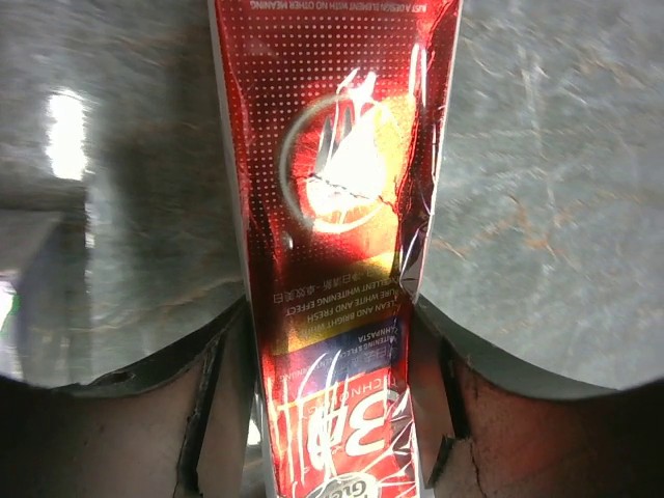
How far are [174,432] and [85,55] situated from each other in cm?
10.4

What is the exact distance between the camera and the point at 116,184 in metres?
0.123

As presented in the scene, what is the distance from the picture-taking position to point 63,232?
123 mm

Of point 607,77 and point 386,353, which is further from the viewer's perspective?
point 607,77

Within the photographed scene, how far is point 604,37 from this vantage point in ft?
0.573

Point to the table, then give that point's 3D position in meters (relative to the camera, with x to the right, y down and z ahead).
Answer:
(550,156), at (0.099, -0.044, 0.188)

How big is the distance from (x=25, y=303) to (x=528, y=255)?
21.2 centimetres

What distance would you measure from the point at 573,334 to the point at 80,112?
0.892 ft

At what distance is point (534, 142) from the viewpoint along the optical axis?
181mm

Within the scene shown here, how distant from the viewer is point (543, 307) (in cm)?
22.7

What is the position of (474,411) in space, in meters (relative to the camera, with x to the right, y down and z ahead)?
(0.022, 0.025, 0.064)

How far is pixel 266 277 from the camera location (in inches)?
4.12

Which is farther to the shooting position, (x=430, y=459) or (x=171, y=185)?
(x=171, y=185)

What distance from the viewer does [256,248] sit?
101 mm

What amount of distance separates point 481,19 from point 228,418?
0.158 m

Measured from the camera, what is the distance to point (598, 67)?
0.589ft

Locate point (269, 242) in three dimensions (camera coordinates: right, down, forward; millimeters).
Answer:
(-17, -2, 102)

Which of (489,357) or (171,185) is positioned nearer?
(489,357)
